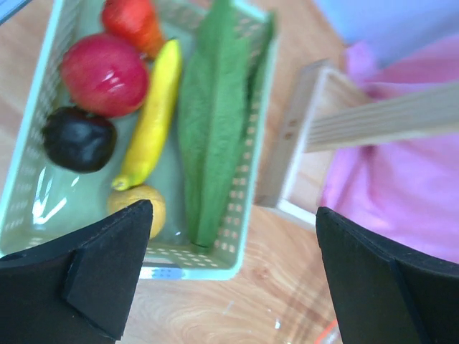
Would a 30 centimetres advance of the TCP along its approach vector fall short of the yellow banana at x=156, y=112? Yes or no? no
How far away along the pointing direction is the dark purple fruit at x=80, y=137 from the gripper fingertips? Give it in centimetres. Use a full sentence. Along the tool axis, the dark purple fruit at x=80, y=137 sits beyond the tool tip by 9.8 centimetres.
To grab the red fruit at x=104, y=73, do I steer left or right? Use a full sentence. Relative to the gripper, the red fruit at x=104, y=73 is on the left.
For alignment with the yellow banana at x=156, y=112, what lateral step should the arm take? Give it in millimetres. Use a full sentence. The arm's lateral step to align the jaws with the yellow banana at x=156, y=112 is 83 millimetres to the left.
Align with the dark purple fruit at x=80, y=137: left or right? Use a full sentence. With the gripper as reference, the dark purple fruit at x=80, y=137 sits to the left.
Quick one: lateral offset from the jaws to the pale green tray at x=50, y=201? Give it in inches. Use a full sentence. The off-center distance of the pale green tray at x=50, y=201 from the gripper centerline is 7.3 inches to the left.
